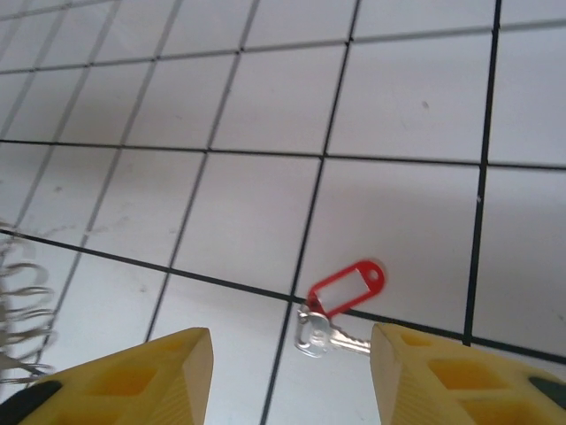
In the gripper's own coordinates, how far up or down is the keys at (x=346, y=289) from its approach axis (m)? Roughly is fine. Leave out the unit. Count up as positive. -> -0.06
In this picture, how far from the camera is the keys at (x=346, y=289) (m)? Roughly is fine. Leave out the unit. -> 0.21
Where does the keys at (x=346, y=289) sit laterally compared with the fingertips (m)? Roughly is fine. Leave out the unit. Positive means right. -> 0.04
